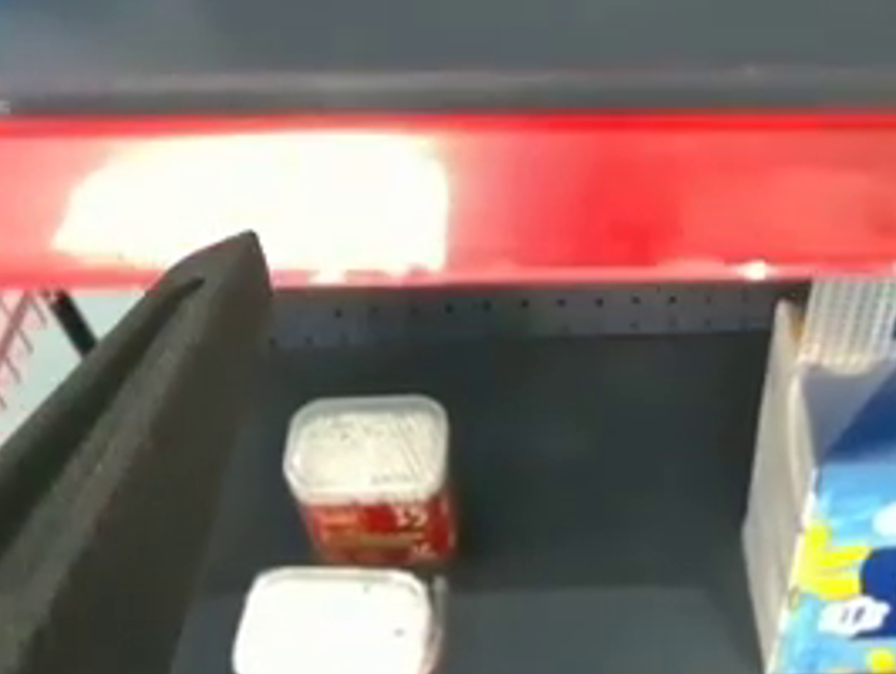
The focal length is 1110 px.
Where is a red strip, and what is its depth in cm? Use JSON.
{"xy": [877, 193], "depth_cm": 26.0}
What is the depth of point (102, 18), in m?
0.274
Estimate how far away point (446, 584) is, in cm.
64.0
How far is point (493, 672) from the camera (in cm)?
60.2
